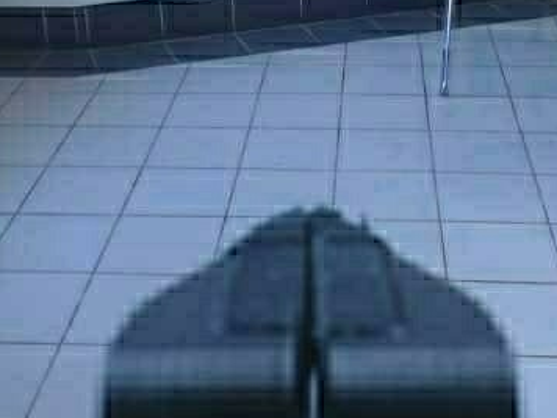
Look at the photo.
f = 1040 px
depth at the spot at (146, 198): 104.3 inches
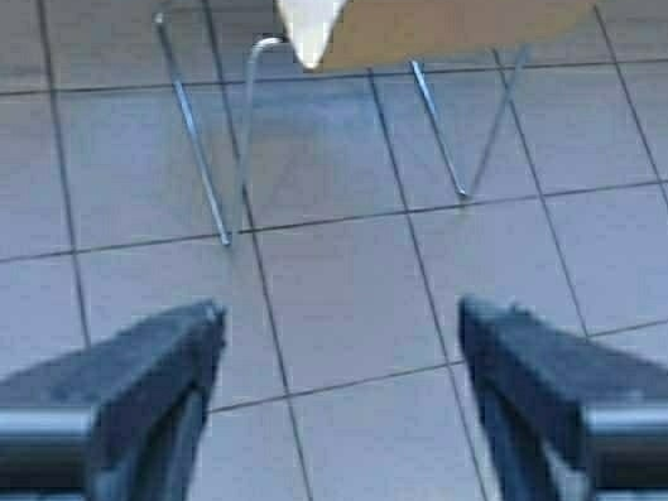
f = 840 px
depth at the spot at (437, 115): 62.2 inches
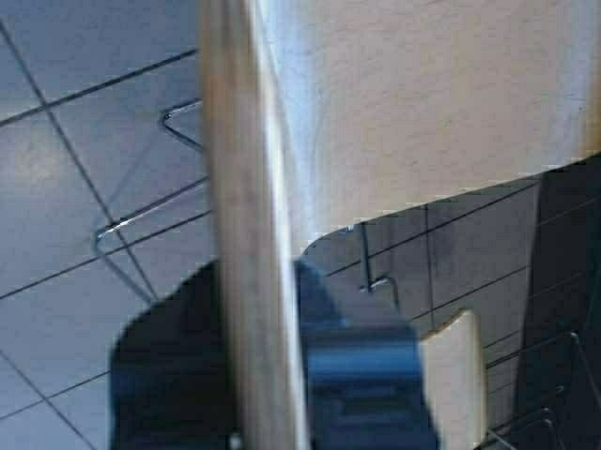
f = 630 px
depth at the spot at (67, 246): 38.6 inches
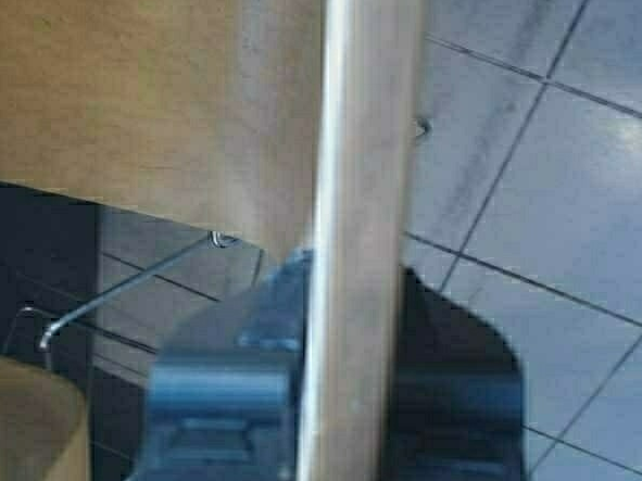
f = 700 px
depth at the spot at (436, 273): 39.9 inches
